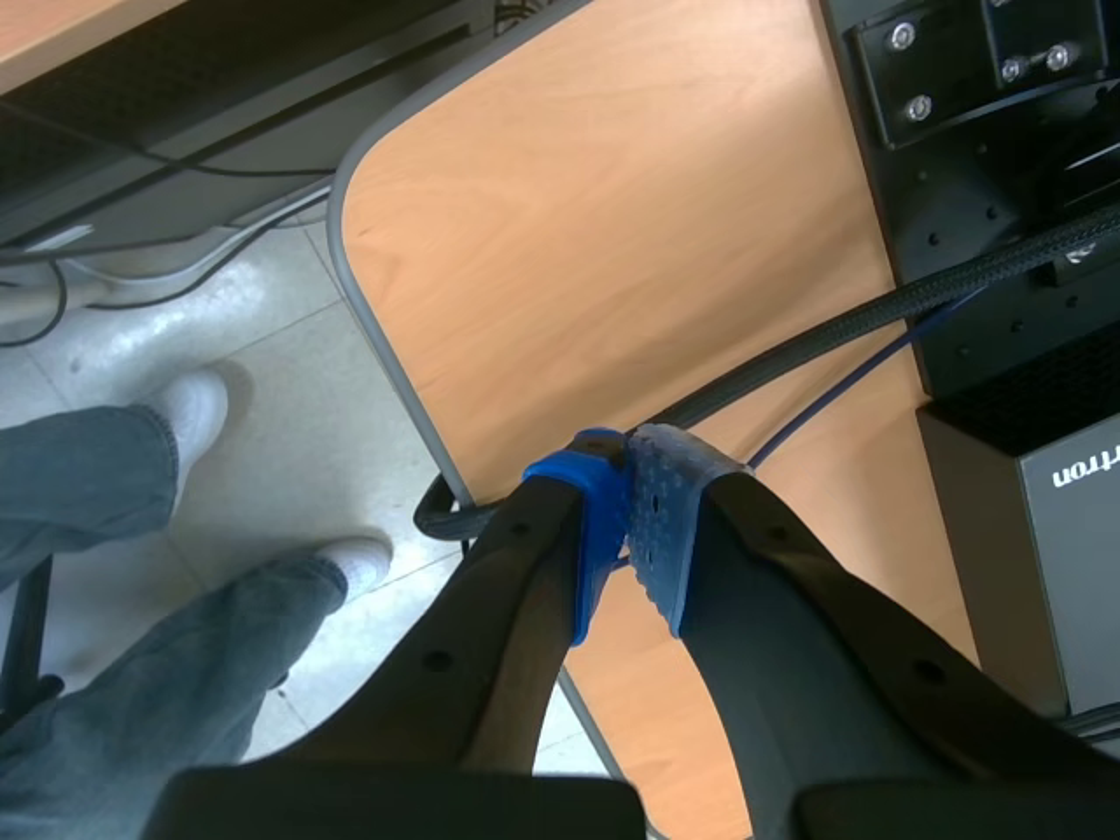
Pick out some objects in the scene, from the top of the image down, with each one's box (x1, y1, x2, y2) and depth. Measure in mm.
black metal mounting plate: [821, 0, 1120, 397], 309 mm
black power supply box: [919, 326, 1120, 719], 289 mm
white shoe: [142, 369, 228, 495], 921 mm
white shoe: [315, 537, 392, 604], 1071 mm

